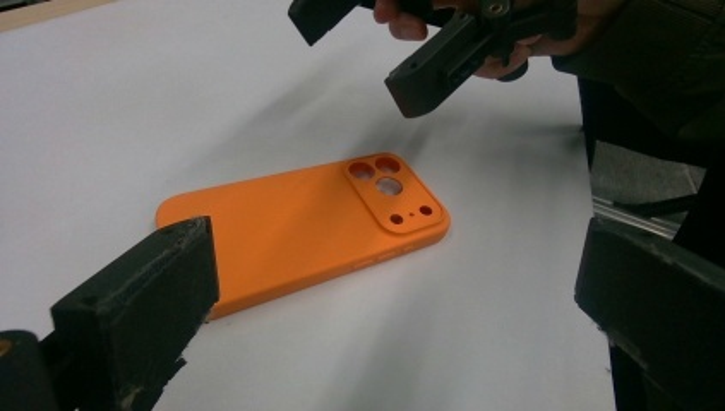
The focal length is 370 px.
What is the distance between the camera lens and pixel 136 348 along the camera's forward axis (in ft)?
0.189

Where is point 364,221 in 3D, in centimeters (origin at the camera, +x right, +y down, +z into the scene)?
(0.1, 0.9, 20.6)

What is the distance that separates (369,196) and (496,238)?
0.084 m

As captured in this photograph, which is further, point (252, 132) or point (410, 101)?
point (252, 132)

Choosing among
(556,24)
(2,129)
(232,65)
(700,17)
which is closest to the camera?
(556,24)

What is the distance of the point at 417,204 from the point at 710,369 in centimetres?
16.2

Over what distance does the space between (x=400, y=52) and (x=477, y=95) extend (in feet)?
0.333

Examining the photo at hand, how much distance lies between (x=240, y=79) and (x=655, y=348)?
325mm

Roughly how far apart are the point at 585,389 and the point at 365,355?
0.339 feet

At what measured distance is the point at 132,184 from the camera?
0.710ft

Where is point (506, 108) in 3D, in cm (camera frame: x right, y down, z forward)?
(13.7, -9.2, 35.1)

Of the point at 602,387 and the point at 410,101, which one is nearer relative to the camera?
the point at 410,101

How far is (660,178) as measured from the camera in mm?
1563

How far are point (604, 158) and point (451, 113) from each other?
5.291ft

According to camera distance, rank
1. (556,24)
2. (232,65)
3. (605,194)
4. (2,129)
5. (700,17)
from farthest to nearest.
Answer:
(605,194) → (232,65) → (2,129) → (700,17) → (556,24)

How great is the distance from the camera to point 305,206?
0.684 ft

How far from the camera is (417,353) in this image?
0.171 m

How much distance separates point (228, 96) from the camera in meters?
0.296

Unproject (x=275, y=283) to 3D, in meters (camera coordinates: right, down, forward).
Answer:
(-0.040, 0.036, 0.172)

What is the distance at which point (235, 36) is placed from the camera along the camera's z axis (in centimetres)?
37.4

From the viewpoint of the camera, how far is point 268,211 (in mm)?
202

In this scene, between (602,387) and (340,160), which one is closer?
(602,387)

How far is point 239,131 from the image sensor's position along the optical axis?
267 mm
